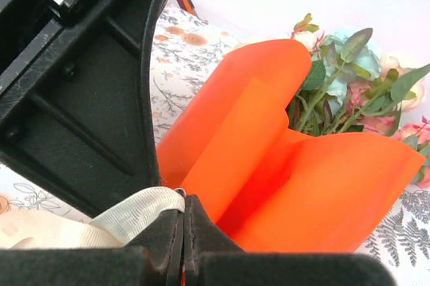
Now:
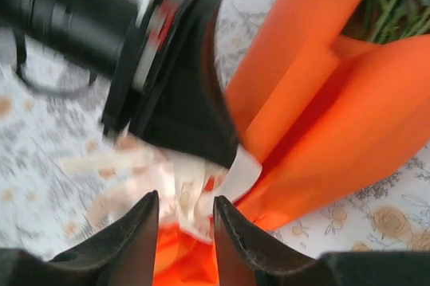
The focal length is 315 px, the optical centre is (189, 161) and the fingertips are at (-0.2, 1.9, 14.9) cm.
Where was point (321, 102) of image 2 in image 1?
[262, 183]
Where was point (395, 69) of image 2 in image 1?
[340, 156]
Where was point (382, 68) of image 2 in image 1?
[327, 153]
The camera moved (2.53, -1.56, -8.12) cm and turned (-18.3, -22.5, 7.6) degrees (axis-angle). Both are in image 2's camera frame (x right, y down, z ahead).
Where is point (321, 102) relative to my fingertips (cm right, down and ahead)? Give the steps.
In image 1: (262, 183)
Lens distortion: small
Without the rotation = (262, 183) rotated by (18.3, 22.5, -7.6) degrees = (417, 51)
Parallax in x = 417 − 321 = 96 px
Pixels from centre = 417 − 189 = 228 px
Depth = (focal length × move right − pixels from centre × move ahead) ÷ parallax = (315 × 2.53 − 228 × (-8.12)) ÷ 96 = (796.95 − (-1851.36)) ÷ 96 = 2648.31 ÷ 96 = 27.6 cm
Right of the camera = (x − centre x) × depth ÷ focal length = (321 − 189) × 27.6 ÷ 315 = 11.6 cm
Down from the camera = (y − centre y) × depth ÷ focal length = (102 − 161) × 27.6 ÷ 315 = -5.2 cm
From the fingertips = (right, down, depth) − fingertips = (11.6, -5.2, 27.6) − (-0.2, 1.9, 14.9) = (11.8, -7.1, 12.7) cm
Between the fingers? no
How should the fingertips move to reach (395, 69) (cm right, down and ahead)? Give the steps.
In image 1: (340, 156)
Lens distortion: small
Without the rotation = (340, 156) rotated by (18.3, 22.5, -7.6) degrees = (555, -13)
Parallax in x = 555 − 395 = 160 px
Pixels from centre = 555 − 189 = 366 px
Depth = (focal length × move right − pixels from centre × move ahead) ÷ parallax = (315 × 2.53 − 366 × (-8.12)) ÷ 160 = (796.95 − (-2971.92)) ÷ 160 = 3768.87 ÷ 160 = 23.6 cm
Right of the camera ≈ 15.7 cm
Down from the camera ≈ -7.0 cm
From the fingertips = (right, down, depth) − fingertips = (15.7, -7.0, 23.6) − (-0.2, 1.9, 14.9) = (15.9, -8.9, 8.7) cm
Between the fingers? no
